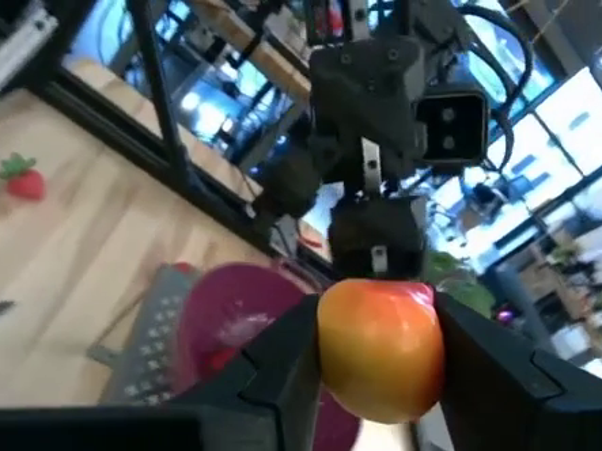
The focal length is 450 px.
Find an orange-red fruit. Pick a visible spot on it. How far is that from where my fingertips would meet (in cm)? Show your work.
Where the fingertips would meet: at (384, 317), depth ≈ 10.9 cm
Orange-red fruit: at (378, 326), depth ≈ 8.7 cm
Ahead = object depth - fingertip depth = 8.7 - 10.9 = -2.2 cm
Right of the fingertips ≈ -0.3 cm
Down from the fingertips ≈ -0.2 cm
Total distance = √(ahead² + right² + down²) = √((-2.2)² + (-0.3)² + (-0.2)²) = 2.2 cm
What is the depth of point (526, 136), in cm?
441.6
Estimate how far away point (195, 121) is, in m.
2.434
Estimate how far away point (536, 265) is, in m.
3.812
